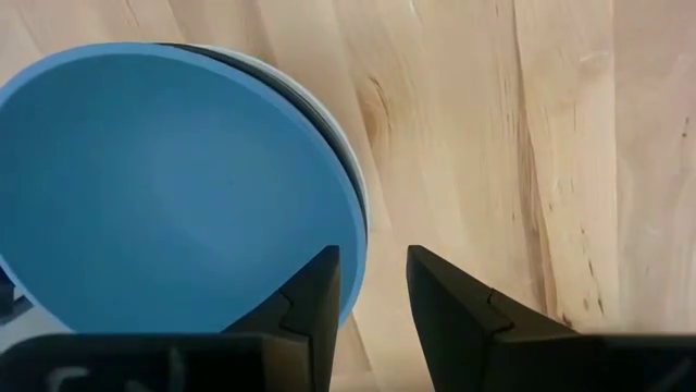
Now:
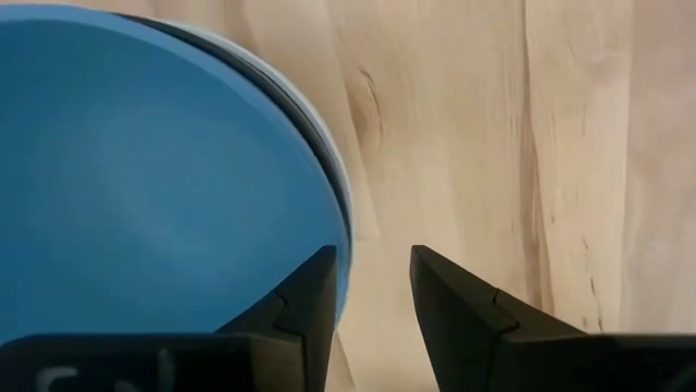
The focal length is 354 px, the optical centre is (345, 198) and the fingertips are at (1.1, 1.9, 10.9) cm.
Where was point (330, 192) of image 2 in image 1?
[350, 188]
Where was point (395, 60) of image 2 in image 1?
[400, 67]
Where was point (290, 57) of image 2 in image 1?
[306, 67]
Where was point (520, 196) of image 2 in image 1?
[519, 186]
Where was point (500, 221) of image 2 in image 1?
[502, 210]
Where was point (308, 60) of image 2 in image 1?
[322, 70]
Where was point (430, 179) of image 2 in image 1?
[435, 174]
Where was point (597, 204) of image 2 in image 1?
[591, 192]
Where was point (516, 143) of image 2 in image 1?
[513, 137]
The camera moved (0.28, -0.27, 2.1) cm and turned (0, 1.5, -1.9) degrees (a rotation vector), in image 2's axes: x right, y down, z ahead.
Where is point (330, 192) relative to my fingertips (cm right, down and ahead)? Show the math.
In image 1: (350, 188)
Lens distortion: small, but the shift is too small to rely on once the turn is undone
Depth by eye ≈ 12.3 cm
Right of the camera = (x - centre x) * depth / focal length = (330 - 345) * 12.3 / 354 = -0.5 cm
Down from the camera = (y - centre y) * depth / focal length = (192 - 198) * 12.3 / 354 = -0.2 cm
Offset = (right, down, depth) - fingertips = (-0.5, -0.2, 12.3) - (1.1, 1.9, 10.9) = (-1.6, -2.1, 1.4) cm
Between the fingers? no
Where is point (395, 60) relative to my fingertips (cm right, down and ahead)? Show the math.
In image 1: (400, 67)
Lens distortion: small
Corrected for the turn = (400, 67) rotated by (0, -1.5, 1.9) degrees = (395, 69)
Shift in y = 69 - 60 = 9 px, too small to triangulate
Depth by eye ≈ 18.4 cm
Right of the camera = (x - centre x) * depth / focal length = (395 - 345) * 18.4 / 354 = 2.6 cm
Down from the camera = (y - centre y) * depth / focal length = (60 - 198) * 18.4 / 354 = -7.2 cm
Offset = (right, down, depth) - fingertips = (2.6, -7.2, 18.4) - (1.1, 1.9, 10.9) = (1.5, -9.1, 7.5) cm
Between the fingers? no
